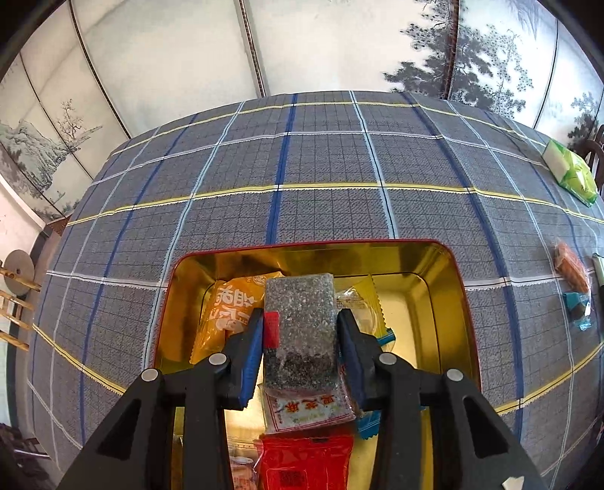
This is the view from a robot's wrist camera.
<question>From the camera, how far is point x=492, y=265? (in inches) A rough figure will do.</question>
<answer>6 inches.</answer>
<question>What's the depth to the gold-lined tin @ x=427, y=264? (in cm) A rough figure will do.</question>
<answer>14 centimeters.</answer>
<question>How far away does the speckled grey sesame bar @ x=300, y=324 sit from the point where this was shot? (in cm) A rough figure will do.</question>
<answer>11 centimeters.</answer>
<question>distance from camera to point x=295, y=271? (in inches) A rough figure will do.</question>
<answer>6 inches.</answer>
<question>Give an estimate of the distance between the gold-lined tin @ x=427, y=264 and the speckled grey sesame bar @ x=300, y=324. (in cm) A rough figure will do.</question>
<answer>10 centimeters.</answer>
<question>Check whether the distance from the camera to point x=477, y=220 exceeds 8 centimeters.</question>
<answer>Yes.</answer>
